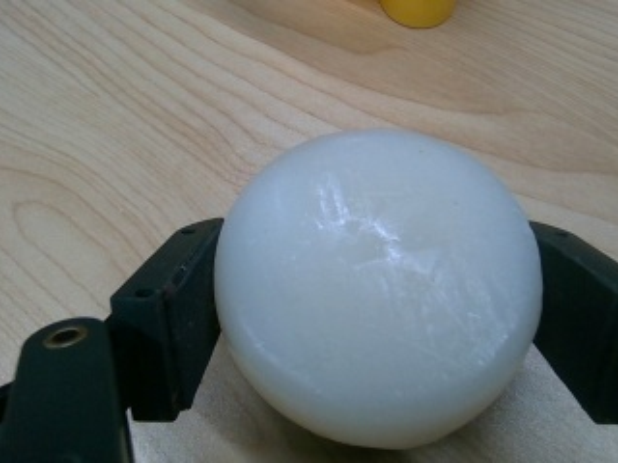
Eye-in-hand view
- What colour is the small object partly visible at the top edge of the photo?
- The small object at the top edge is yellow.
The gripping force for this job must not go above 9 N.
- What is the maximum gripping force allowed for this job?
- The maximum gripping force allowed is 9 N.
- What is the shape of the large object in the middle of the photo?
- Round, like a ball.
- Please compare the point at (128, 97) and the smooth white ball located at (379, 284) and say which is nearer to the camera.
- the smooth white ball located at (379, 284)
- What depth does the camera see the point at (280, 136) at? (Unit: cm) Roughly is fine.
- 14cm
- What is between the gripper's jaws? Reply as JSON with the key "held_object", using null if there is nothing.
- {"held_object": "white ball"}
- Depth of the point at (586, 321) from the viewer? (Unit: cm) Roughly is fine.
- 7cm
